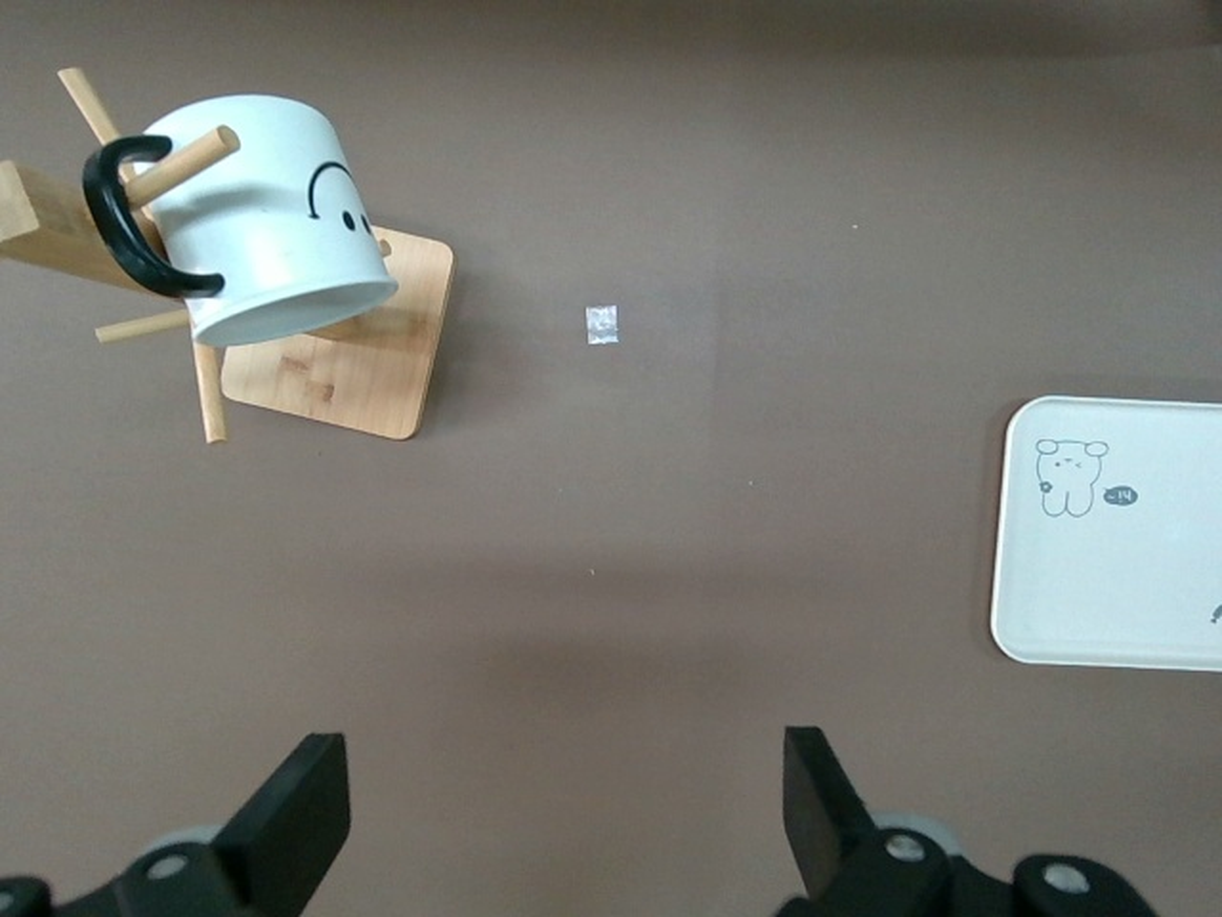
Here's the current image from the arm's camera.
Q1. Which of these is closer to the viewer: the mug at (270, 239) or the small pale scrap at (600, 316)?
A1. mug

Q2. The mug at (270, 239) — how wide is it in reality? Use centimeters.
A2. 10.4

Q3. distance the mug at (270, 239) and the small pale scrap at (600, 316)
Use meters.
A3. 0.316

